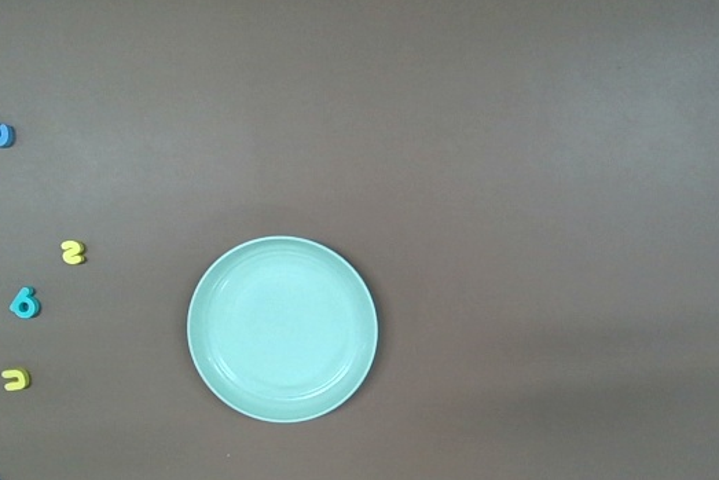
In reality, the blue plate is 199 millimetres wide.
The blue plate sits 569 millimetres from the camera.
